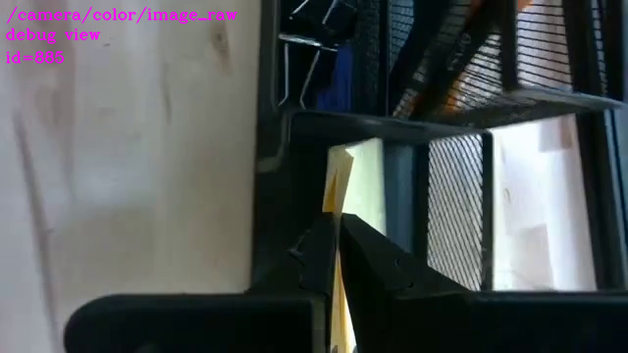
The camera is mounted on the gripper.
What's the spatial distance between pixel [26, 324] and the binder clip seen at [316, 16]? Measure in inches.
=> Close to 7.7 in.
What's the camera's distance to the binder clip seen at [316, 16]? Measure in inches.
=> 6.9 in or so.
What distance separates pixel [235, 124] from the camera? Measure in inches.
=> 6.4 in, roughly.
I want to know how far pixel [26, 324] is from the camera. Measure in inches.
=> Pixel [26, 324] sits about 5.0 in away.
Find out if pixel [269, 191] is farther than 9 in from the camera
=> no
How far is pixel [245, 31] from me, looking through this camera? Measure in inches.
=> Roughly 6.6 in from the viewpoint.
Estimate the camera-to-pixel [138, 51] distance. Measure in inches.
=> Around 5.8 in.
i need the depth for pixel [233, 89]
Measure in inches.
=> Its depth is about 6.5 in.
